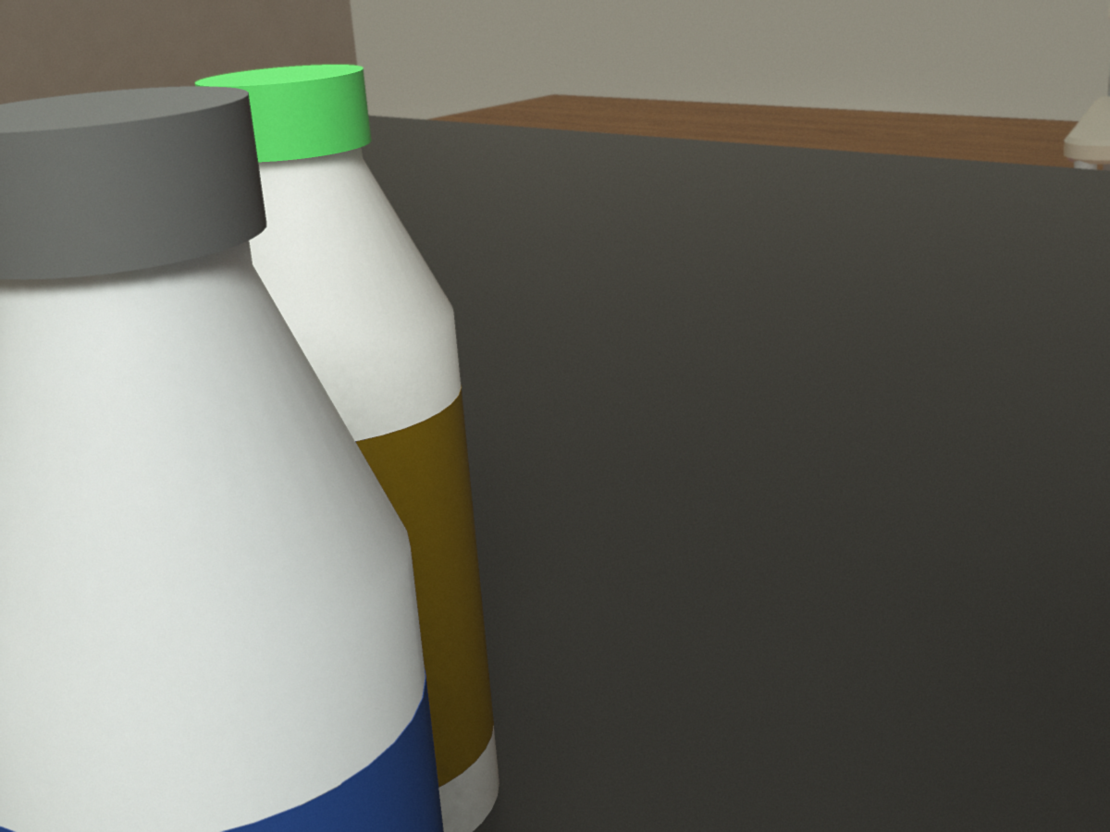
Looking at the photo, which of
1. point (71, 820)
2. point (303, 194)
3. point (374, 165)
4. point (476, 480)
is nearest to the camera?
point (71, 820)

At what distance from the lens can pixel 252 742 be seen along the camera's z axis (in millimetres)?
132

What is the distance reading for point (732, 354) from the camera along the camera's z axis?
1.894ft

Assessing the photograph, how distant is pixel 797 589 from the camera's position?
1.243 ft

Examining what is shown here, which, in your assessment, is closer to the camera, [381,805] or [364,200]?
[381,805]

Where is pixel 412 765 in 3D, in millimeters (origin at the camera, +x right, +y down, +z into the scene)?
(-15, 38, 150)

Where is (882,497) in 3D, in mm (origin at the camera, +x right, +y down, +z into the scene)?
(101, 25, 432)

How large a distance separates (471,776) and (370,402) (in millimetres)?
86

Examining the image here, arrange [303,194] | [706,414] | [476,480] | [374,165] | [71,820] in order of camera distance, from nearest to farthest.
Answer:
[71,820] < [303,194] < [476,480] < [706,414] < [374,165]

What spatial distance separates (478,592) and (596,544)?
0.133 meters

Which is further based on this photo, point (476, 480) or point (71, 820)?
point (476, 480)

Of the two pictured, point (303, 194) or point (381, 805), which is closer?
point (381, 805)

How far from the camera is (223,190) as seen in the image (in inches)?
5.10

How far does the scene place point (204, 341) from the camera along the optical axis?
13.1cm

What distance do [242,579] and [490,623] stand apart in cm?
24.6

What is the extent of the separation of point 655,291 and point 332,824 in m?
0.554

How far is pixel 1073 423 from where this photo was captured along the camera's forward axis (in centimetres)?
47.9

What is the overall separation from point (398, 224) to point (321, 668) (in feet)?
0.455

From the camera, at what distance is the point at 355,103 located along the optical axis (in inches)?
9.74

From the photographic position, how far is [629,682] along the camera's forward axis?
0.339m

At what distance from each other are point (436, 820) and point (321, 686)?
3.2 cm

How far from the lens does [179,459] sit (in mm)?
129

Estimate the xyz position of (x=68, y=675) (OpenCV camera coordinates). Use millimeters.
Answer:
(-44, 24, 127)
